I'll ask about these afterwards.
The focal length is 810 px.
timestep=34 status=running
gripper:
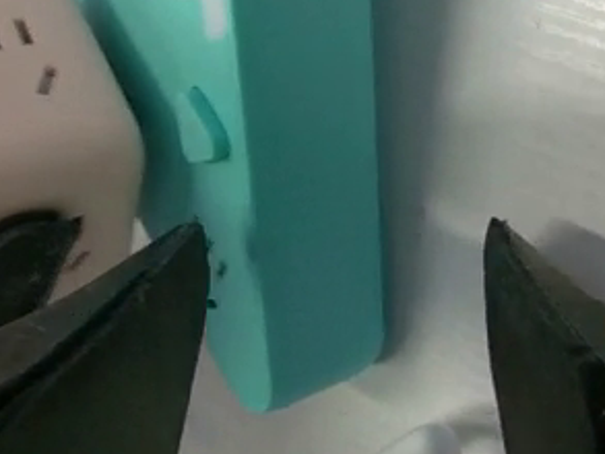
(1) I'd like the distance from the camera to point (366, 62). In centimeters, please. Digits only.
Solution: 14.6
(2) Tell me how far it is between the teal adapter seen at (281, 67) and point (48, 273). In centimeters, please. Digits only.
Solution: 6.3
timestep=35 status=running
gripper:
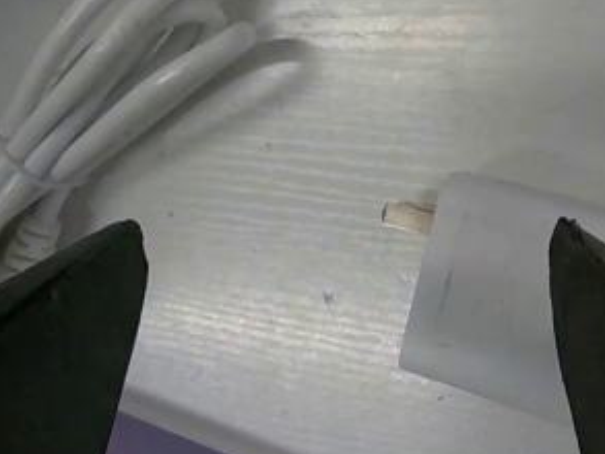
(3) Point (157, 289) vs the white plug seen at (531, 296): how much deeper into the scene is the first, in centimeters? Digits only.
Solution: 8.1
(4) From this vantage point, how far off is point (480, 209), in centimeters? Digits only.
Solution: 20.1
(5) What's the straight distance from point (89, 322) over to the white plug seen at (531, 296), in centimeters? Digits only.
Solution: 11.2
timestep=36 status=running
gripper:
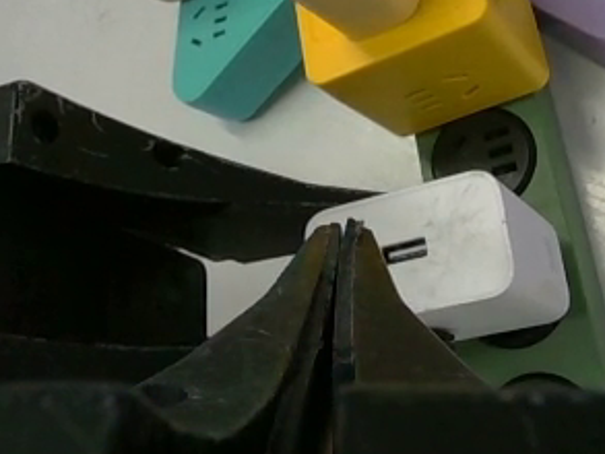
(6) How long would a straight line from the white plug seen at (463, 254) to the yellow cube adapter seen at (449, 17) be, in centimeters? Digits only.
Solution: 6.8
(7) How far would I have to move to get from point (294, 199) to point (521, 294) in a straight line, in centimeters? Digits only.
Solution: 6.5
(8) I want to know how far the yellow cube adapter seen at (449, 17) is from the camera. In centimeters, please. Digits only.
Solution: 21.6
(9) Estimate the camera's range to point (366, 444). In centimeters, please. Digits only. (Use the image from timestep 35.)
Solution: 25.2
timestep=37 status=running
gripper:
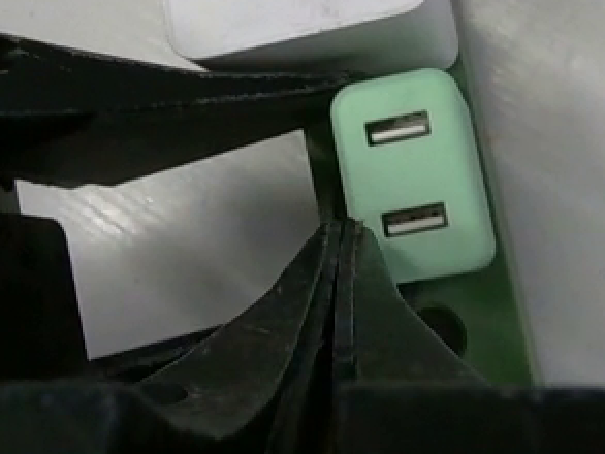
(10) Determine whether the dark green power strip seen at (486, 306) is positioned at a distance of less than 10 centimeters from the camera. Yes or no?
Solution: No
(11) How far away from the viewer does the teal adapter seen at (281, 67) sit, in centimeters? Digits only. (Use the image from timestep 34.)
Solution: 13.9
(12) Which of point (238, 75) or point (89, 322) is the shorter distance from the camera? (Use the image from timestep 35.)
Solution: point (89, 322)
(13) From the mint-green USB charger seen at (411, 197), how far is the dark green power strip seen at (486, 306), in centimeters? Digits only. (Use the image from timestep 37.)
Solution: 5.5
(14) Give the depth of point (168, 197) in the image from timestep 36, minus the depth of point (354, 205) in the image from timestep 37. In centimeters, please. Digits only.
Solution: 4.6
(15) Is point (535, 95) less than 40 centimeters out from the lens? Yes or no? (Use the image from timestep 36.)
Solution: Yes
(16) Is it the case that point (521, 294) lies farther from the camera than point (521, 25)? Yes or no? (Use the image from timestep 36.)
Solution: No
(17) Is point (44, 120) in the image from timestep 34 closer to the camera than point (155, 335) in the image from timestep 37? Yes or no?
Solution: Yes
